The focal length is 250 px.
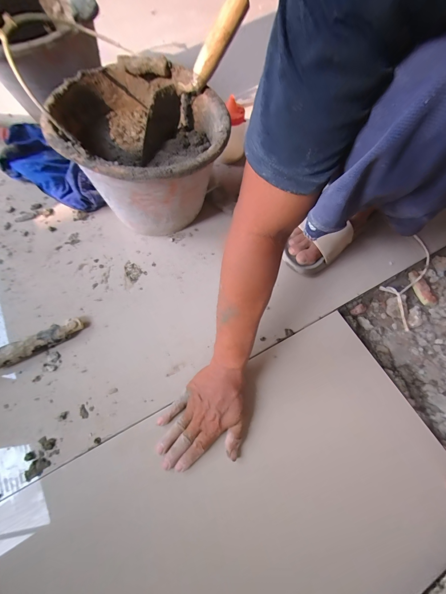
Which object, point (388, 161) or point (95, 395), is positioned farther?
point (95, 395)

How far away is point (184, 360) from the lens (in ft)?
1.414

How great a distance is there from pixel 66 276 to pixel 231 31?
0.480m

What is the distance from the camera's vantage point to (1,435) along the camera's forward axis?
14.76 inches

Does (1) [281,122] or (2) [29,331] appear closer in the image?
(1) [281,122]

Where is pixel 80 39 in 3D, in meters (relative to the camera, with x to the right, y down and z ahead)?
(-0.287, -0.518, 0.512)

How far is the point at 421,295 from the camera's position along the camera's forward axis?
523 mm

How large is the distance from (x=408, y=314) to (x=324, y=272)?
0.623ft

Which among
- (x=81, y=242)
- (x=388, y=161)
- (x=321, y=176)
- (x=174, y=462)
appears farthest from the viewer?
(x=81, y=242)

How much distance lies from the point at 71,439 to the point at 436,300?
0.699 m

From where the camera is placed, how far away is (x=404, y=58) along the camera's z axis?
163mm

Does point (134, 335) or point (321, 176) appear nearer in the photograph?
point (321, 176)

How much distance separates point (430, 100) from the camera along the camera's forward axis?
0.519 ft

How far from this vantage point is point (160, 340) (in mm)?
443

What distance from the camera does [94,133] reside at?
18.21 inches

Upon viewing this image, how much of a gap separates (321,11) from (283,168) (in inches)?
3.49

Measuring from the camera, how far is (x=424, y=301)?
0.520 m

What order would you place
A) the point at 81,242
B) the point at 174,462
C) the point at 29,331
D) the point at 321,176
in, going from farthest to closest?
the point at 81,242
the point at 29,331
the point at 174,462
the point at 321,176

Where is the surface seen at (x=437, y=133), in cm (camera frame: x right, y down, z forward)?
(14.2, -10.9, 16.9)

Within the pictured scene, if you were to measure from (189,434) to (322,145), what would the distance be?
379 millimetres

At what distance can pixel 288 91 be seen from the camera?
181mm

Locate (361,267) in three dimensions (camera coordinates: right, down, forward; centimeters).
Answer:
(27.9, -6.0, 51.3)

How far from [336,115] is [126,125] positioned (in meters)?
0.438
